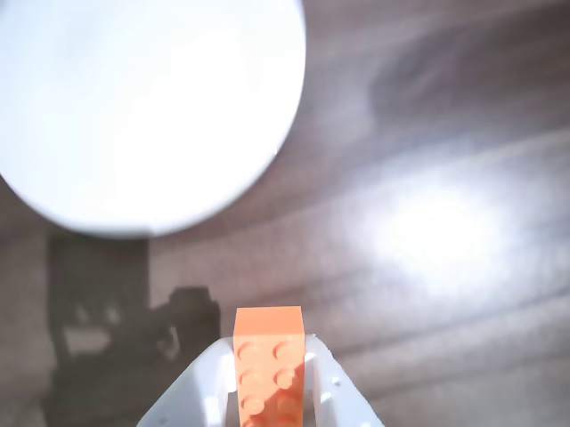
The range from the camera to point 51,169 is 17.3 cm.
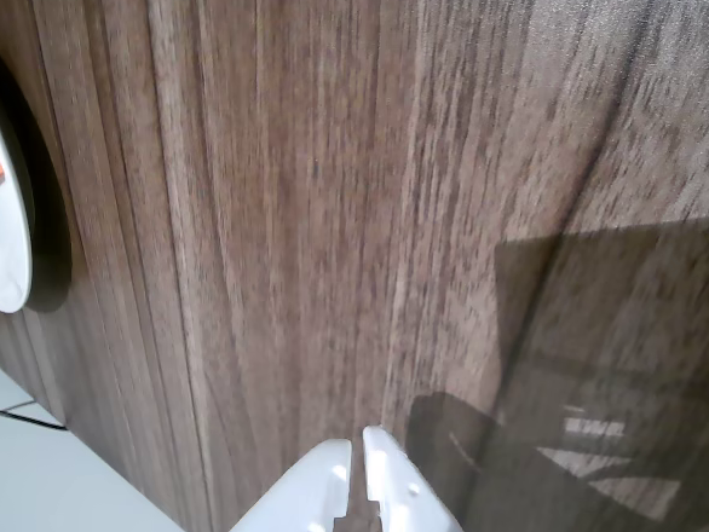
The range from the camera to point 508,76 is 10.0 cm.
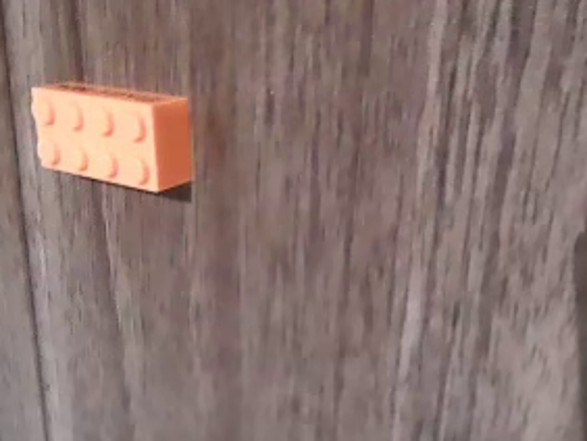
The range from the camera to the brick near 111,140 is 14.5 cm.
